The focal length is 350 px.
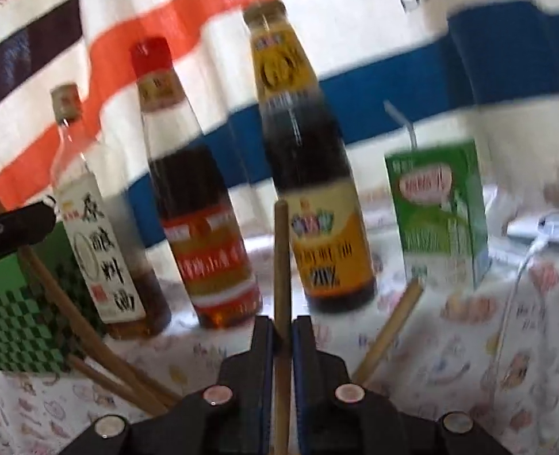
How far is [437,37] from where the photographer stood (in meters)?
0.233

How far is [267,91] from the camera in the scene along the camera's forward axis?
233 mm

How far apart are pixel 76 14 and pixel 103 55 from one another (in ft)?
0.407

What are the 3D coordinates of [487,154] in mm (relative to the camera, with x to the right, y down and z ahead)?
(154, -55, 225)

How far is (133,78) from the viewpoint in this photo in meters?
0.278

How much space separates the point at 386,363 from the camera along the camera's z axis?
24.4 centimetres

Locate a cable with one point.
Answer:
(536, 247)

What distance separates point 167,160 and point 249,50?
10.9cm

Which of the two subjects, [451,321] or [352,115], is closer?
[451,321]

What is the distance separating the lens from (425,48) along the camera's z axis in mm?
245

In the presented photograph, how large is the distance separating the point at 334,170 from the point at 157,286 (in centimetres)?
20.3

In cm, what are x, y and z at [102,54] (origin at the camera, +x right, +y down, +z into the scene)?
(-16.5, -16.2, 27.1)

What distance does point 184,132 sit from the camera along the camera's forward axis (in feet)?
0.895

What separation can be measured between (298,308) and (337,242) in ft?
0.253

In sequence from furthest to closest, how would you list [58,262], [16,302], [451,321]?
[58,262] → [16,302] → [451,321]

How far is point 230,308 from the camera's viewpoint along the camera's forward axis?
0.288 meters

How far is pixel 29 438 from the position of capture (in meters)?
0.344

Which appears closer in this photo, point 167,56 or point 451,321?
point 451,321
